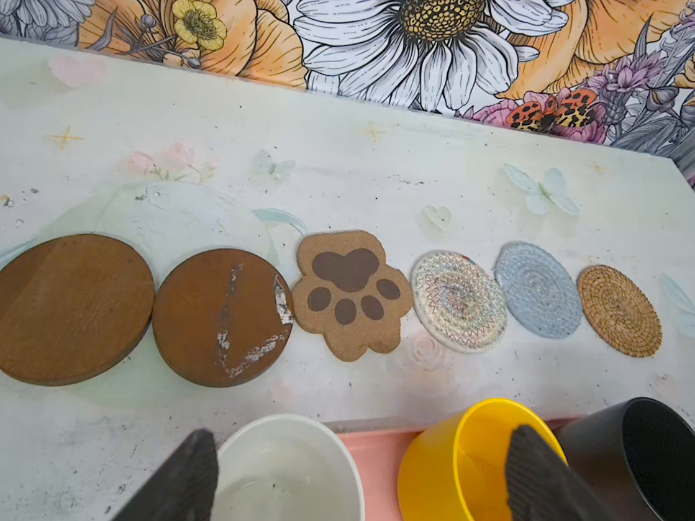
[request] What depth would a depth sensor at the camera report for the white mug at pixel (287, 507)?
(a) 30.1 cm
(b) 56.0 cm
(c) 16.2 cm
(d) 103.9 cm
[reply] a
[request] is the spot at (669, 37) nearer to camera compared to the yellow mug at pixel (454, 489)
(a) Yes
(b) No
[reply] b
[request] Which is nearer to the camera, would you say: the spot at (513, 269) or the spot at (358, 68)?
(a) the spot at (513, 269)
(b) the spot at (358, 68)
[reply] a
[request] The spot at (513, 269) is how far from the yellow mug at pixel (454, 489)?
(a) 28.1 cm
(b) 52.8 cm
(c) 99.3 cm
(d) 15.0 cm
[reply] a
